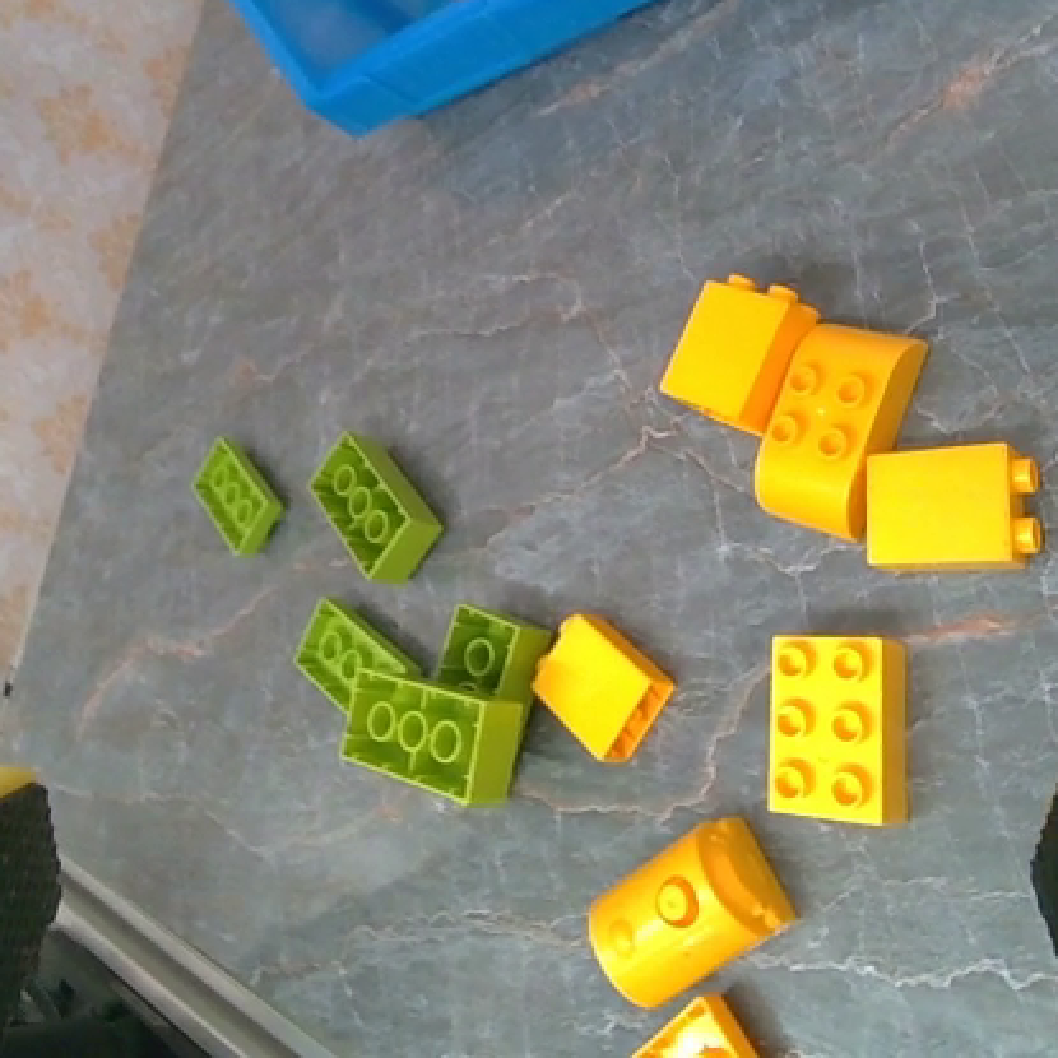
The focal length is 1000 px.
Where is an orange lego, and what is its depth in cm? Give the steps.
Position in the image: (840, 687)
Endpoints: (838, 638), (838, 819)
Size in the image = 819 - 638 = 181 px
Real size: about 4.6 cm
Depth = focal length * real size / size in the image = 1000 * 4.6 / 181 = 25.4 cm
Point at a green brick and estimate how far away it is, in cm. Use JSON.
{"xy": [386, 523], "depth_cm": 39.9}
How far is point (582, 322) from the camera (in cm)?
38.9
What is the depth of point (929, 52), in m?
0.32
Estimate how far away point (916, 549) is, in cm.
26.9
